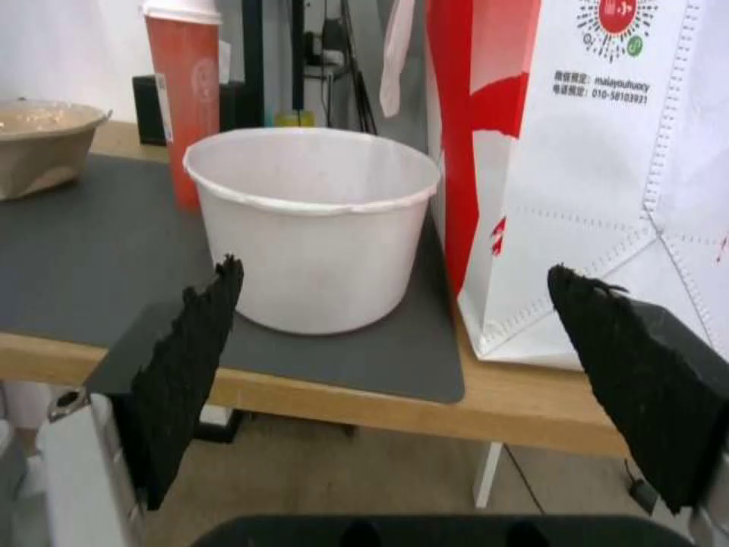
Judging by depth only, is the surface at (195, 399) nearer to the viewer than the surface at (102, 191)? Answer yes or no.
yes
which of the surface at (437, 418) and the surface at (203, 508) does the camera see from farther away
surface at (203, 508)
Tell me the distance between the camera and the surface at (127, 75). (in inches) A rough figure will do.
34
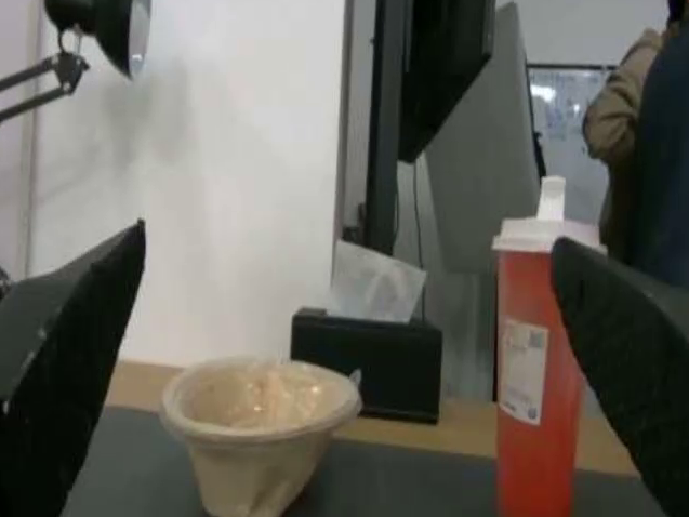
Judging by depth only, is the surface at (614, 326) nearer to the viewer than the surface at (478, 281)? Answer yes or no.
yes
which of the surface at (302, 358) and the surface at (76, 196) does the camera see from farther away
surface at (76, 196)
Tell me the distance between the camera and the surface at (113, 432). (in inches) A rough figure will do.
21
